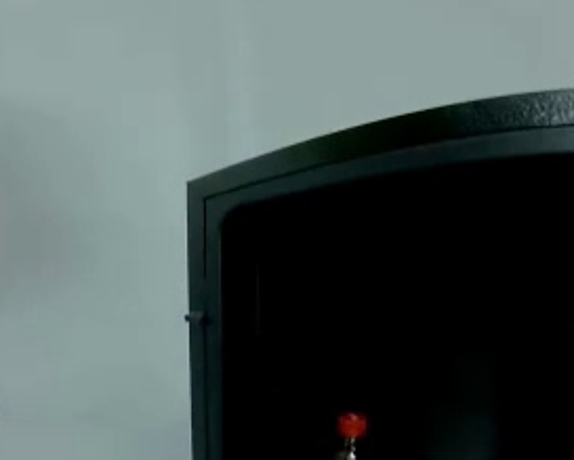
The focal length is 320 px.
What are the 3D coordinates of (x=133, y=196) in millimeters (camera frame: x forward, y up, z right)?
(582, 77, -291)

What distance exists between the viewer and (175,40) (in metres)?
0.758

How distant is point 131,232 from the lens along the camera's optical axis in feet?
1.850

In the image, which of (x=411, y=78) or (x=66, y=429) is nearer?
(x=66, y=429)

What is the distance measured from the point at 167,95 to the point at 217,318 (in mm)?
651

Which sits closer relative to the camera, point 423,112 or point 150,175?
point 423,112

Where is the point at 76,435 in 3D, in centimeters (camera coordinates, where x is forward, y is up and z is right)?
(38.1, -34.0, -35.1)

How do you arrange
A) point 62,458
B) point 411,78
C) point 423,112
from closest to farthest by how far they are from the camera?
point 423,112
point 62,458
point 411,78

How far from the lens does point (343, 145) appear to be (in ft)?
0.645

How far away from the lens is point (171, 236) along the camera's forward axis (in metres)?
0.640

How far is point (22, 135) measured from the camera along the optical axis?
0.421m

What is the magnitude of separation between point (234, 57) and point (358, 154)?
2.043ft

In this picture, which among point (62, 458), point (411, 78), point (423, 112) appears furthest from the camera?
point (411, 78)

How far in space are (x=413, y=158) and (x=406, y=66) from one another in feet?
1.527

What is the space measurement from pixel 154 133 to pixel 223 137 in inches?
5.89

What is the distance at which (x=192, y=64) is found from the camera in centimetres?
74.3

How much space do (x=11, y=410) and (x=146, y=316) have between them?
29.9 centimetres

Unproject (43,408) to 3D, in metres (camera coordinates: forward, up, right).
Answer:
(0.350, -0.270, -0.383)

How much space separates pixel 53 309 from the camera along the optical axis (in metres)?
0.408

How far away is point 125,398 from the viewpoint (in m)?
0.474

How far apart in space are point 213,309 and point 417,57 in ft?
1.800

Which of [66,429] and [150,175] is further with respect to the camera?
[150,175]

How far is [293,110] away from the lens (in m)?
0.640
